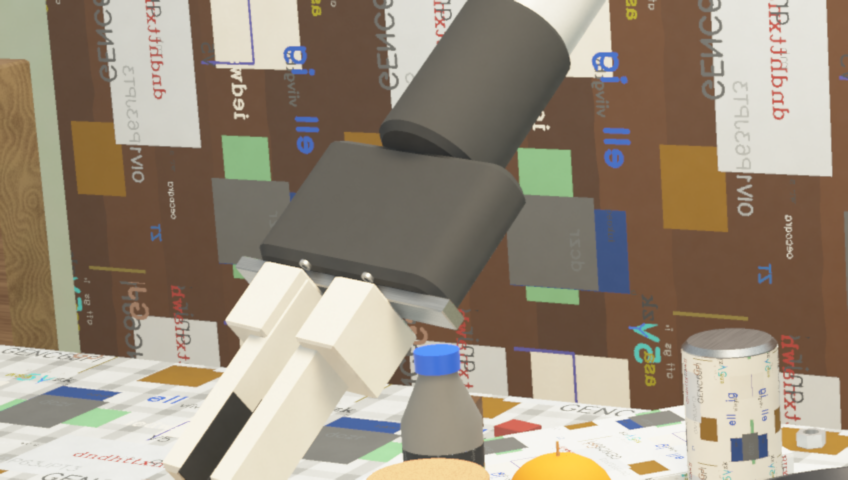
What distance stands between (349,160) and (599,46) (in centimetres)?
132.2

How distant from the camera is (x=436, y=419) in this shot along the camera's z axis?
1654mm

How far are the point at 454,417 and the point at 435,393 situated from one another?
2.0 cm

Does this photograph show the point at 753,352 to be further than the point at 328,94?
No

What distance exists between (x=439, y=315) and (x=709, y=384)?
0.852 meters

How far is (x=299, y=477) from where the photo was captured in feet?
6.379

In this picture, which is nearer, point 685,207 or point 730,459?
point 730,459

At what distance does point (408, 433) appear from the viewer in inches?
65.50

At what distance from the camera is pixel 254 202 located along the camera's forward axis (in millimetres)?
2537

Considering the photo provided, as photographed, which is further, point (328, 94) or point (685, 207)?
point (328, 94)

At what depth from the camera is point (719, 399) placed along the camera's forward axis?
5.750 ft

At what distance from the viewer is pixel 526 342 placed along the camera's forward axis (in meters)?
2.405

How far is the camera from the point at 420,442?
5.439ft

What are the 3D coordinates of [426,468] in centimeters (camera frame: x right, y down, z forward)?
(0.1, 13.0, 146.4)

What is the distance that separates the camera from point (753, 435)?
1.758 m

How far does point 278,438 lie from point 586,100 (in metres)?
1.418

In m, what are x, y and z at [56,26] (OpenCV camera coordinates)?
(-0.374, -0.217, 2.621)
